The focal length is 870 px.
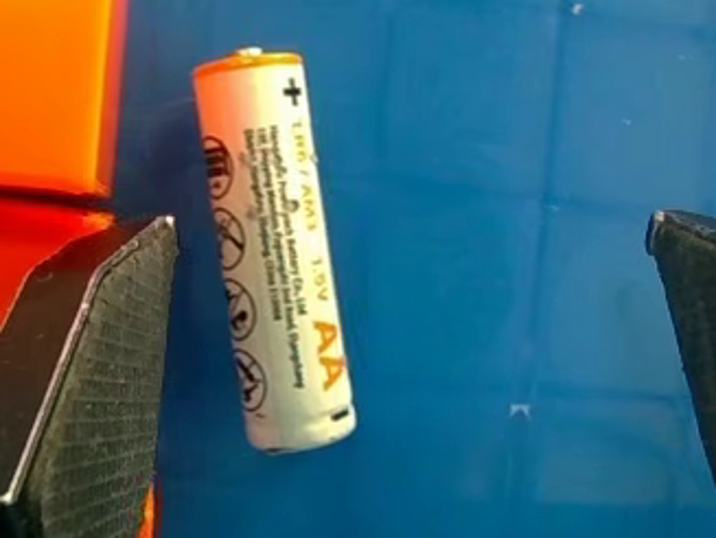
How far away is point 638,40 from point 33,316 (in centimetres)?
11.4

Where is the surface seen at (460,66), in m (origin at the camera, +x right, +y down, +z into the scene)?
(0.017, -0.033, 0.139)

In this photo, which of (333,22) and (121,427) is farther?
(333,22)

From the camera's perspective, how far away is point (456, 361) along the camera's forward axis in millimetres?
141

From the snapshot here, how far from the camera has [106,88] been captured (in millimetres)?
85

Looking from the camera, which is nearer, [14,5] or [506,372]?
[14,5]

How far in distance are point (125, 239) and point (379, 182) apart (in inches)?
2.19

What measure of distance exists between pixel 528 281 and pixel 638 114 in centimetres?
3.4

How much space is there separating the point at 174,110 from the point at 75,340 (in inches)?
2.57

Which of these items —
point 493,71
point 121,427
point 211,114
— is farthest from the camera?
point 493,71

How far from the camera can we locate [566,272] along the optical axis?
0.478 feet

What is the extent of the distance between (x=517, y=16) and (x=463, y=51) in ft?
0.037

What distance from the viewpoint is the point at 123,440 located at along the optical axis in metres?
0.079

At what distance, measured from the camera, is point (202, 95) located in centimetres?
11.2

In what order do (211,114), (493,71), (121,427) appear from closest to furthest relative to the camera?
(121,427)
(211,114)
(493,71)

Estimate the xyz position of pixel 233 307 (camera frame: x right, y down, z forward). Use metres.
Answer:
(-0.017, 0.005, 0.117)

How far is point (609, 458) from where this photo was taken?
14.8cm

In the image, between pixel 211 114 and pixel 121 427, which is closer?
pixel 121 427

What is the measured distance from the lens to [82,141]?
3.23 inches

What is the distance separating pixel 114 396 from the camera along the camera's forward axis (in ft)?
0.254

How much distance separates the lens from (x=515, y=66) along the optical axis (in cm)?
14.1

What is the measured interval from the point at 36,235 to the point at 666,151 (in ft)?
0.347

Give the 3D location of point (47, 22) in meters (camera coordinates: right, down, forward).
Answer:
(-0.030, -0.024, 0.081)
